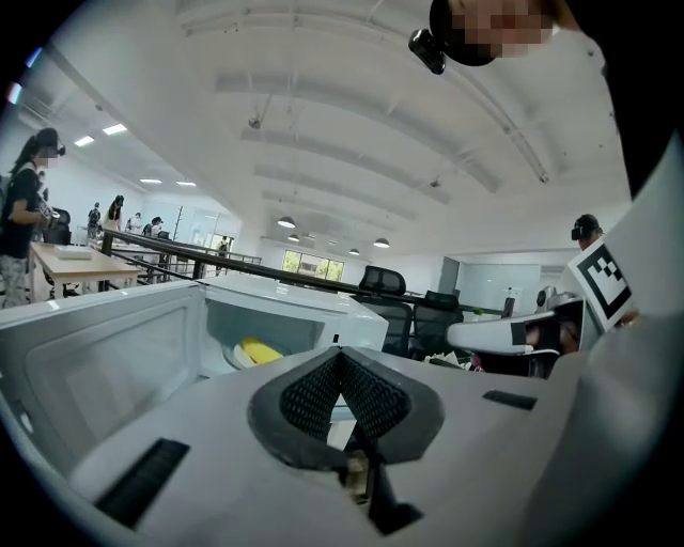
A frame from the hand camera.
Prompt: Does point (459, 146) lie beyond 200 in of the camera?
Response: no

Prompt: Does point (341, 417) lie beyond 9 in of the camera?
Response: yes

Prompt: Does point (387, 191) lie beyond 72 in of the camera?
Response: yes

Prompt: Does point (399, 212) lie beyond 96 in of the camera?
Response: yes

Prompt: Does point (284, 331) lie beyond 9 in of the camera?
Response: yes

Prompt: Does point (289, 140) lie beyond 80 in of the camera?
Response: yes

